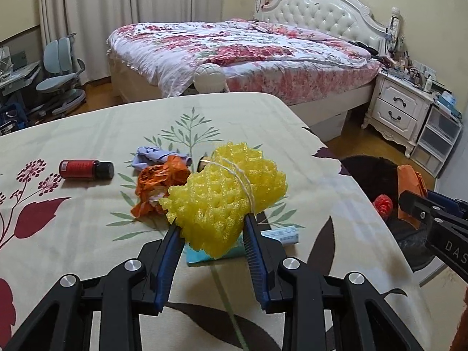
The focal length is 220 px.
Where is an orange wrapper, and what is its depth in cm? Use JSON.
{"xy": [155, 180], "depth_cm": 18.9}
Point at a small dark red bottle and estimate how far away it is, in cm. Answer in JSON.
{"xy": [70, 168], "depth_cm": 22.5}
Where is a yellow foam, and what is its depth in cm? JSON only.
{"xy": [211, 206], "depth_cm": 10.3}
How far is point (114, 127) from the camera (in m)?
0.33
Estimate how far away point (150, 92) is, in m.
0.87
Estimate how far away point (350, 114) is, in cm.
165.1
